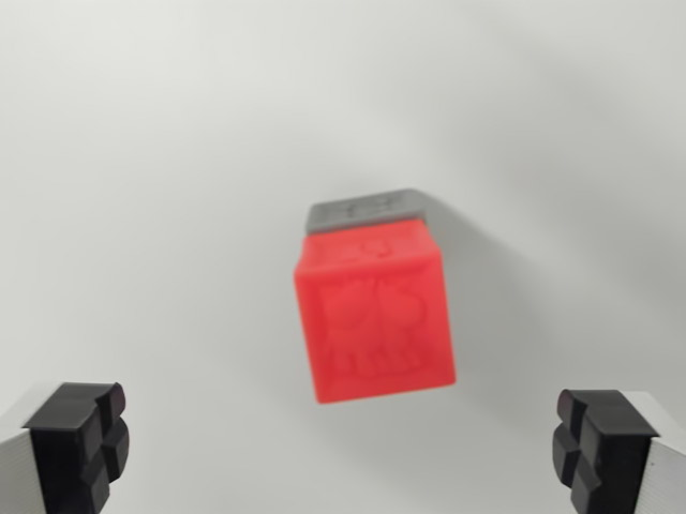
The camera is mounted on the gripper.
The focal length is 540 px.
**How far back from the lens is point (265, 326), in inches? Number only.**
12.1

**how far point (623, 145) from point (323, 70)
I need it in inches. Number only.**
6.3

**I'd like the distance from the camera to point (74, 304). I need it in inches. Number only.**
11.9

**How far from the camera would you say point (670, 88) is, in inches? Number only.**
10.8

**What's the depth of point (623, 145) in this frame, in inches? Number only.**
11.1

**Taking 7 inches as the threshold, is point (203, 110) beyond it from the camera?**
yep

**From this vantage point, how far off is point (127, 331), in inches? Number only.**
12.1

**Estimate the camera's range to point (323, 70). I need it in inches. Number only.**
10.7

